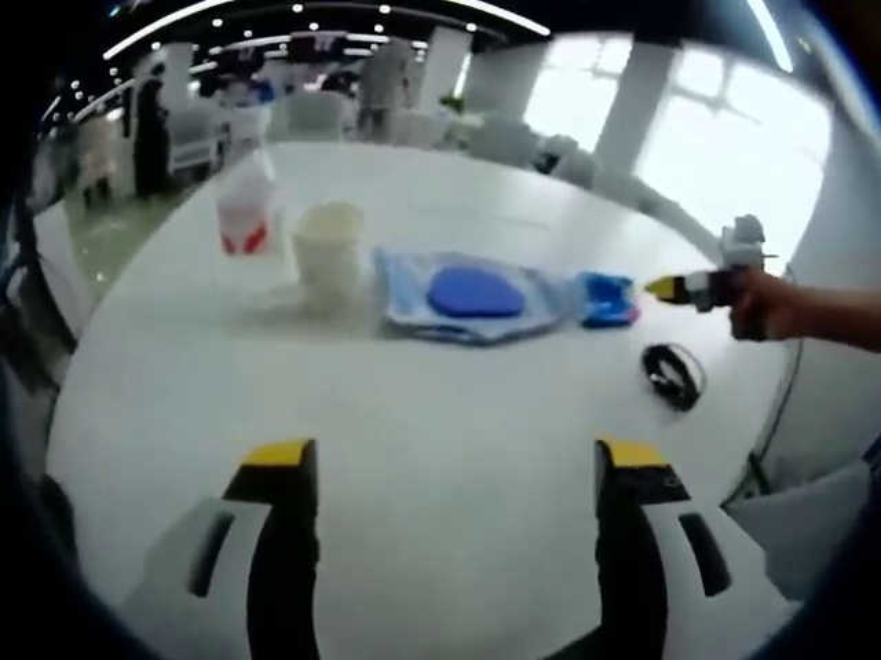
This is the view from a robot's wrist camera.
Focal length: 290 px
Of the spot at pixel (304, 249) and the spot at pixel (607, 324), the spot at pixel (607, 324) is lower.
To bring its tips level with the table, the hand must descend 69 millimetres.
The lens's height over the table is 188 millimetres.
